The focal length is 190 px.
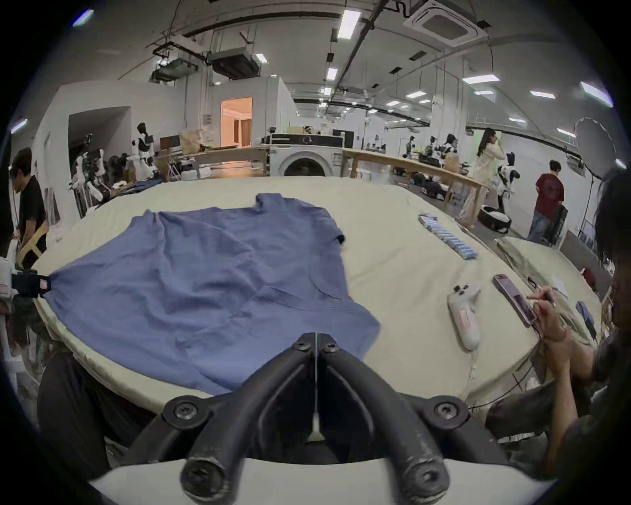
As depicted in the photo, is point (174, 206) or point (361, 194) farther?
point (361, 194)

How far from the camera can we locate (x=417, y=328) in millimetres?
225

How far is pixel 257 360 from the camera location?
0.576ft

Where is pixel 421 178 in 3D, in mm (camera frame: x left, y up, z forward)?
(-2818, 1976, 4211)

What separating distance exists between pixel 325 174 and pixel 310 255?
4.274 ft

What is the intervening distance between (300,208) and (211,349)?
413 mm

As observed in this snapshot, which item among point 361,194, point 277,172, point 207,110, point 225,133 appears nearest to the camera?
point 361,194

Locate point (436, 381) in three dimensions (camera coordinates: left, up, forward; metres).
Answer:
(-0.144, -0.153, 0.156)

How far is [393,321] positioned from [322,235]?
0.229 metres

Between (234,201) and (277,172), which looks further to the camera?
(277,172)

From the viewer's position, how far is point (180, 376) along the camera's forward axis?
141mm

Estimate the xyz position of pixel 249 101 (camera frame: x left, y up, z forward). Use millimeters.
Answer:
(2154, 4955, 4580)

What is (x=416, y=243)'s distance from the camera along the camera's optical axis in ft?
1.446

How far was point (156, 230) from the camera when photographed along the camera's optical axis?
0.369m

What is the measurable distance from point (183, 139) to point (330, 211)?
1697mm

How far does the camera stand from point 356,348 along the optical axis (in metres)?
0.194

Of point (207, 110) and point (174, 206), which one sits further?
point (207, 110)

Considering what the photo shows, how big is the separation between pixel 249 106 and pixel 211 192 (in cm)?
626.9

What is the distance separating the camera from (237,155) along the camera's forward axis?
1.440 metres

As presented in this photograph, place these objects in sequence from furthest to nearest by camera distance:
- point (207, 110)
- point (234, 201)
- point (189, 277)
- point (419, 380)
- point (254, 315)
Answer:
point (207, 110) > point (234, 201) > point (189, 277) > point (254, 315) > point (419, 380)

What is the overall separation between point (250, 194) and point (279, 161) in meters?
0.863

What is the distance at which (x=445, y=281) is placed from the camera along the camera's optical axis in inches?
12.48

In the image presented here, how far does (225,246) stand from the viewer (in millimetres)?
342
